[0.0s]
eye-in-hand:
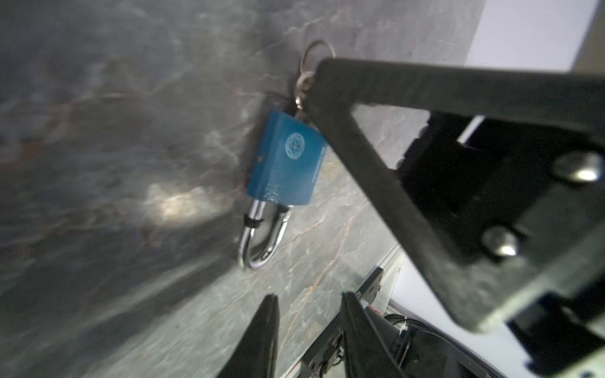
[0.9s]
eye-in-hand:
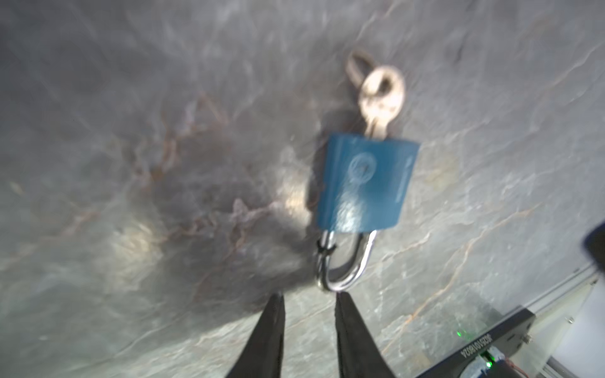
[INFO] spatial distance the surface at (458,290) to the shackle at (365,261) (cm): 11.4
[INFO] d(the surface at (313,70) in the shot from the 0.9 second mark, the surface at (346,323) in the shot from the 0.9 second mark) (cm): 8.2
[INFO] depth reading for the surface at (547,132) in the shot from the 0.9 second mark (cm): 13.7
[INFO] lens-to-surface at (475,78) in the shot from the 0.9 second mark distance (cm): 9.9
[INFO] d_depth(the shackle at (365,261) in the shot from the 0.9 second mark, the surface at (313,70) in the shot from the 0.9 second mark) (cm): 3.9
